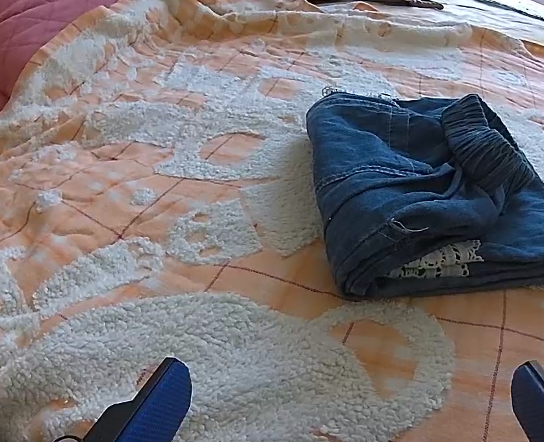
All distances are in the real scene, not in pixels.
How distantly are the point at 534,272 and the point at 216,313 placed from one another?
18.9 cm

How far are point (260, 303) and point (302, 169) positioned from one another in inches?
5.32

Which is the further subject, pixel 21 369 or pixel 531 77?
pixel 531 77

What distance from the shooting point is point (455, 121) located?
0.260 meters

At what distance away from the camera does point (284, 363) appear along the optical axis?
0.179 m

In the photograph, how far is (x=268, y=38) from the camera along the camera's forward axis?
0.545 m

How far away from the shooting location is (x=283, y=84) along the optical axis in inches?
17.02

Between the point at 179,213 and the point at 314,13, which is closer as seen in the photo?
the point at 179,213

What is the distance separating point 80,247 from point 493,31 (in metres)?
0.726

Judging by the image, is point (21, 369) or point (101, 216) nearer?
point (21, 369)

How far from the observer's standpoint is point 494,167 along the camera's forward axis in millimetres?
214

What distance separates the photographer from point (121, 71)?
465mm

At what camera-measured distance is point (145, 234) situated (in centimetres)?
25.2

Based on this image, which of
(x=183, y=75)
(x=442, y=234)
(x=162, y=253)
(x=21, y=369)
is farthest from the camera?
(x=183, y=75)

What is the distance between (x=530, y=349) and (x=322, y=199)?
14.6 cm

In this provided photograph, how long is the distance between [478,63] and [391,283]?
500mm

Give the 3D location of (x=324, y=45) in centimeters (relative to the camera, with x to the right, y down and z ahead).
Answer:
(6.6, -25.4, 53.7)

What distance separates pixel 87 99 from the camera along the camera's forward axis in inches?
16.07

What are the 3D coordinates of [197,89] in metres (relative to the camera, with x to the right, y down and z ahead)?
(-0.087, -0.145, 0.424)

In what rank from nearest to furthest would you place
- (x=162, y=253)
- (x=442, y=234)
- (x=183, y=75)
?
(x=442, y=234) < (x=162, y=253) < (x=183, y=75)

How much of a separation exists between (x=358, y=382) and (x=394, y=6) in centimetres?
85.7

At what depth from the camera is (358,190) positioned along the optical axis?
208mm

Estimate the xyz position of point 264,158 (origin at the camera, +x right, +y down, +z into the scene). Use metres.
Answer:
(-0.007, -0.051, 0.322)
